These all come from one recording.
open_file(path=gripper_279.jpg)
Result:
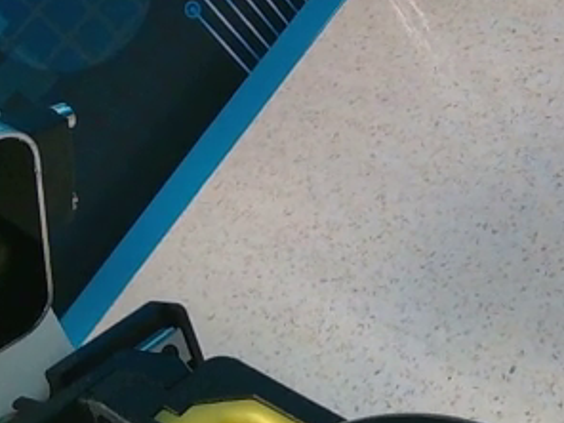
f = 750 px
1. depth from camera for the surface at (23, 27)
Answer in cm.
69.2
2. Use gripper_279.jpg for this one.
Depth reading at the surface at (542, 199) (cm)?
49.4
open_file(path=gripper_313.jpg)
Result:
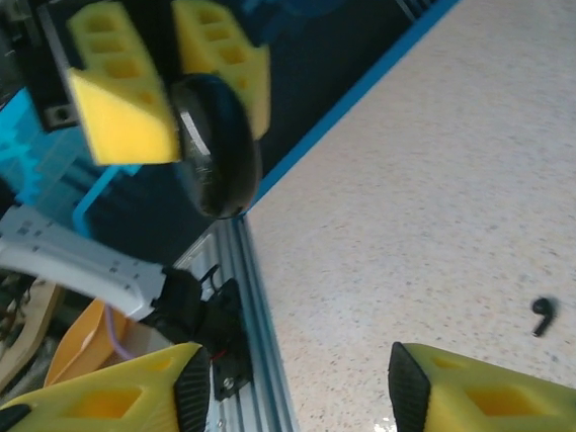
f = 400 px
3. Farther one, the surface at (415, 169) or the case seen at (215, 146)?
surface at (415, 169)
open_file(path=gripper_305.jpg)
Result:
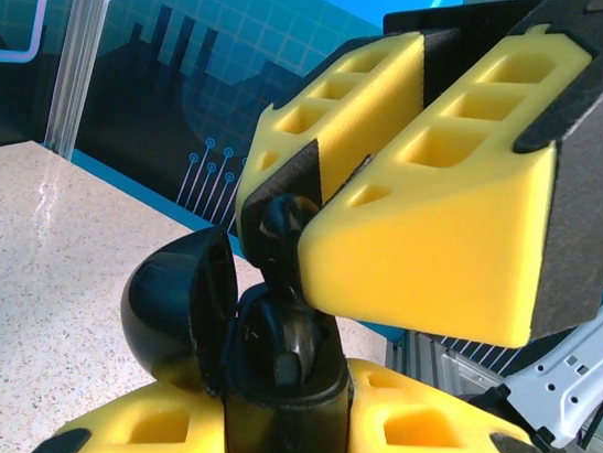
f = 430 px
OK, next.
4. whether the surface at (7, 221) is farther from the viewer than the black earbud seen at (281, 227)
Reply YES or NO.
YES
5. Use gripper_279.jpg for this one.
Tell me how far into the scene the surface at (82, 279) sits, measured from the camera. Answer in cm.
78.1
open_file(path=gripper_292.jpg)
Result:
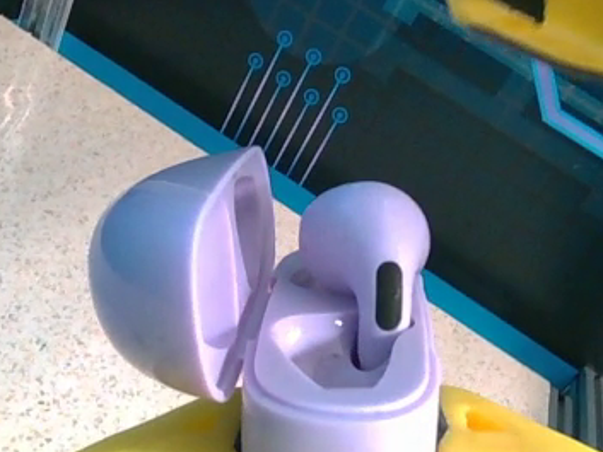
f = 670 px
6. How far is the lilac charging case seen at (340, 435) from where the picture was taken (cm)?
6.0
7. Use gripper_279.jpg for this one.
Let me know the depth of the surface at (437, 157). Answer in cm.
57.6
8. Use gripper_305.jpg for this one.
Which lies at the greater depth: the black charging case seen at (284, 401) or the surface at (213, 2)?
surface at (213, 2)
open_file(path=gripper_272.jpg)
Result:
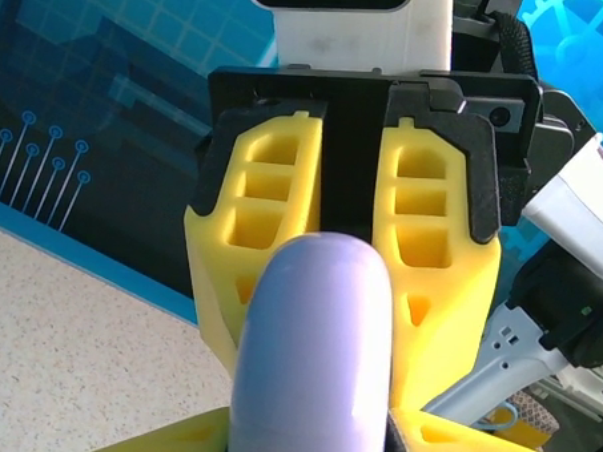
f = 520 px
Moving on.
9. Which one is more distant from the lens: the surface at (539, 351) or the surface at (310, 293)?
surface at (539, 351)
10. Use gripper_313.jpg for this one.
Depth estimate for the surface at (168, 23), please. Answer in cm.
16.7
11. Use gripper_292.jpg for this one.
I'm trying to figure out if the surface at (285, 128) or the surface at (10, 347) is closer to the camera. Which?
surface at (10, 347)
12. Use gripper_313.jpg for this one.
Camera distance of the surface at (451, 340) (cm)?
36.5
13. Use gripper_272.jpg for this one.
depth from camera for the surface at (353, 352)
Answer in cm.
6.2
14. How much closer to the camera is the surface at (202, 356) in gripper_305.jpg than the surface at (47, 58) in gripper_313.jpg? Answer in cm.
9.9
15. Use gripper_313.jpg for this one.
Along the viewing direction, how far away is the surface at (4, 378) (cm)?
147.4
